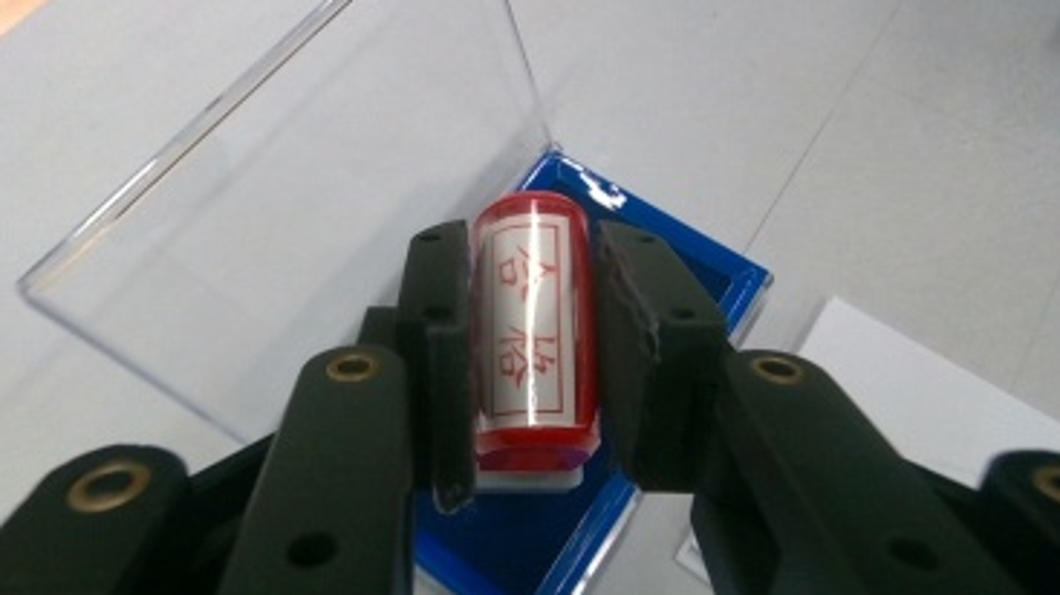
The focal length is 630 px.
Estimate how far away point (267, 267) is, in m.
0.201
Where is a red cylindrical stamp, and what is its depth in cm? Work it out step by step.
Location: (535, 426)
Edges: (531, 191), (538, 469)
Size in pixels = sqrt((538 - 531)^2 + (469 - 191)^2) = 278 px
Real size ≈ 4.7 cm
Depth = focal length * real size / size in pixels = 630 * 4.7 / 278 = 10.7 cm
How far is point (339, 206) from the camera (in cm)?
21.5
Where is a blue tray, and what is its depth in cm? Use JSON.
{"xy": [512, 553], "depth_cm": 16.7}
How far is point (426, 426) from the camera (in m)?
0.088
